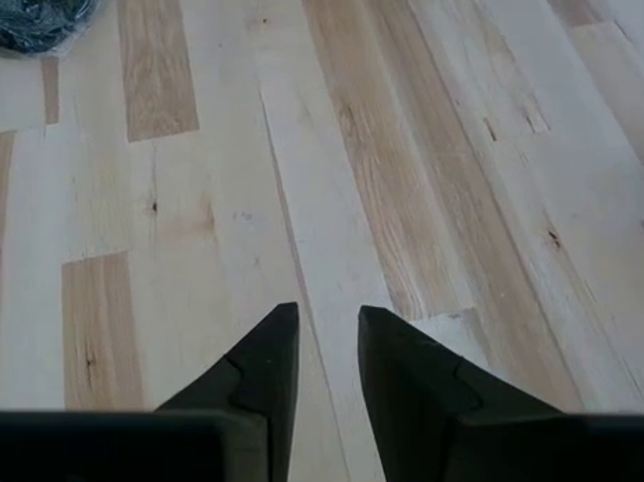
Operator: Which of point (401, 347) and point (511, 20) is the camera farther from?
Robot: That's point (511, 20).
Operator: Which of point (54, 336) and point (401, 197) is the camera farther from?
Robot: That's point (401, 197).
Operator: Which of point (326, 150) and point (565, 363) is the camera farther from?
Robot: That's point (326, 150).
Operator: Where along the depth axis is point (50, 242), counting from the camera? A rough figure will do.
Robot: Looks like 10 inches.
